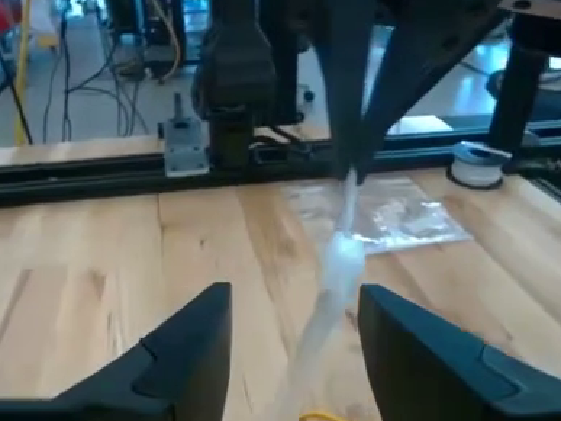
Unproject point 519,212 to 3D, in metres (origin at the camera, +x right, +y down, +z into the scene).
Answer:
(0.263, 0.003, 0.530)

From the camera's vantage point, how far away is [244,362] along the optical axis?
1.109ft

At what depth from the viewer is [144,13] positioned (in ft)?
11.114

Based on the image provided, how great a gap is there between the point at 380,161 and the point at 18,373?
46.0 cm

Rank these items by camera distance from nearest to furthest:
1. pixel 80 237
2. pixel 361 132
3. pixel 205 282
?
pixel 361 132 → pixel 205 282 → pixel 80 237

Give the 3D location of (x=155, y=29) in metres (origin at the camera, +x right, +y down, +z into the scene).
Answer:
(-0.915, -1.318, 3.423)

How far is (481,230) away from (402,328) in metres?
0.454

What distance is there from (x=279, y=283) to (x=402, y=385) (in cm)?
33.7

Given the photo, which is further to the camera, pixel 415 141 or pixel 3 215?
pixel 415 141

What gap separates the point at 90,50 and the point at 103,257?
11.582 feet

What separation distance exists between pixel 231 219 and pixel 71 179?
0.206m

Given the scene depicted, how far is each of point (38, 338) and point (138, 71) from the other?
3.279 meters

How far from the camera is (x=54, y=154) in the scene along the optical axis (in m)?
0.621

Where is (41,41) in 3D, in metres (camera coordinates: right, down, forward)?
(-1.792, -1.264, 3.445)

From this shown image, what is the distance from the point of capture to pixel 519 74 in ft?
1.913

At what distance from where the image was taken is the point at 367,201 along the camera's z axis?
0.546 m

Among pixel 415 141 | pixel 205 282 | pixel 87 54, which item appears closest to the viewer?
pixel 205 282

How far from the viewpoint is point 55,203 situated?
52.6cm

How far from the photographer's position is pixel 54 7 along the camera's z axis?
3436mm

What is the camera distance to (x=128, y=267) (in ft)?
1.409

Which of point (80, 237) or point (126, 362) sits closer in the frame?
point (126, 362)

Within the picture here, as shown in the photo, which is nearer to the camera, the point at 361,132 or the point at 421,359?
the point at 421,359

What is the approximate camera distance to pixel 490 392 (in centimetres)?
6.1
